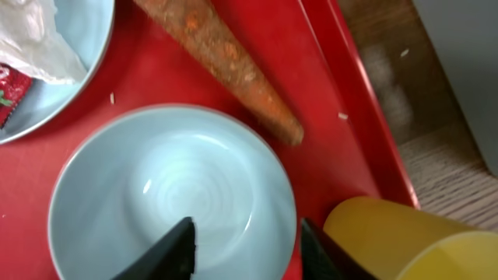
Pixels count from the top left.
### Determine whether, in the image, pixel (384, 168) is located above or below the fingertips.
Above

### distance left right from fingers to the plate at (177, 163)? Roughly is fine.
Left 5 centimeters

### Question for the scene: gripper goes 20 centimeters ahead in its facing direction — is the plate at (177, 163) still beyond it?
No

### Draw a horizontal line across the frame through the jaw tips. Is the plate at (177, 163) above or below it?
Above

